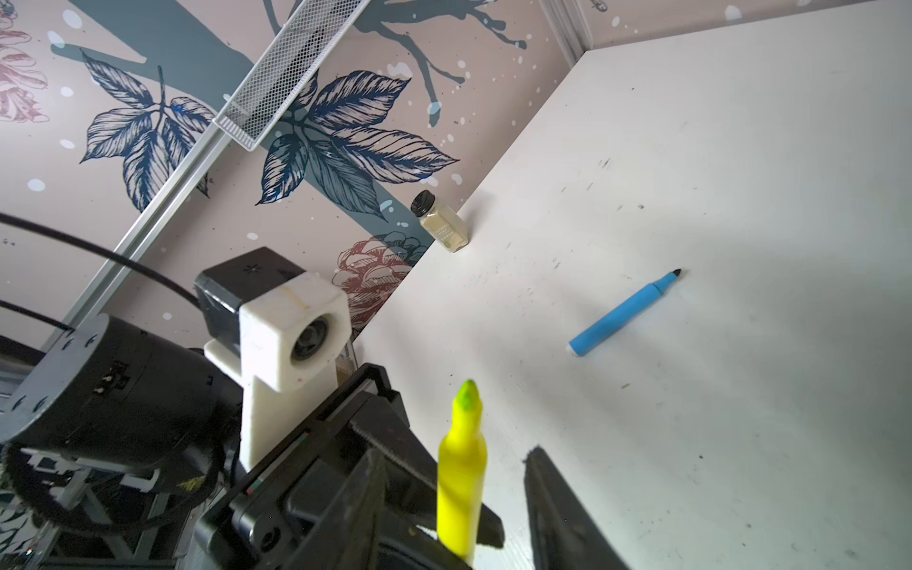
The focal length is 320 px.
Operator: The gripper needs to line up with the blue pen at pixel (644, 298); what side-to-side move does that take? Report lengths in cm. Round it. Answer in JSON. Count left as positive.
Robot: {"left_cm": -18}
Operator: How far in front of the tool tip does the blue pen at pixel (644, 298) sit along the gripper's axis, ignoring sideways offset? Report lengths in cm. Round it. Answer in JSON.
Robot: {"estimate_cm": 20}
